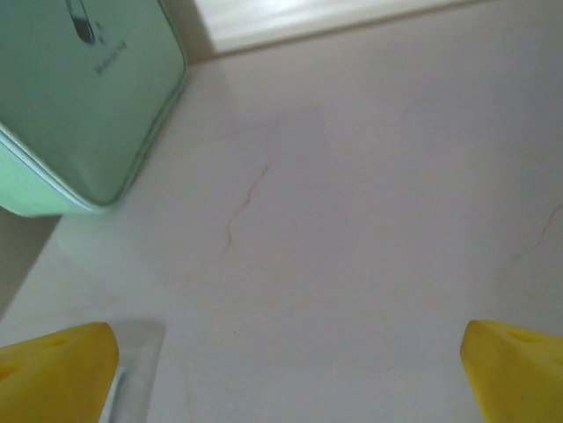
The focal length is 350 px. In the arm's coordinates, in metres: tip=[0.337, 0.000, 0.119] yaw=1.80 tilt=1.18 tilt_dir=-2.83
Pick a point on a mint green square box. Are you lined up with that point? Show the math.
Mint green square box: pixel (92, 70)
Where the gripper would land if it went straight down: (334, 419)
Gap right in the picture ≈ -0.165 m
Gap up in the picture ≈ 0.243 m
Picture right, in the arm's axes = (cos(yaw), sin(yaw)) = (cos(1.80), sin(1.80)) = (-0.227, 0.974)
Picture up, in the arm's axes = (-sin(yaw), cos(yaw)) = (-0.974, -0.227)
Move = gap right * picture right + gap up * picture up = -0.165 * (-0.227, 0.974) + 0.243 * (-0.974, -0.227) = (-0.199, -0.216) m
Target = tip + move = (0.337, 0.000) + (-0.199, -0.216) = (0.138, -0.216) m
Length of the move = sqrt((-0.199)^2 + (-0.216)^2) = 0.294 m
Lined up (within 0.02 m)? 0.294 >= 0.02, so no
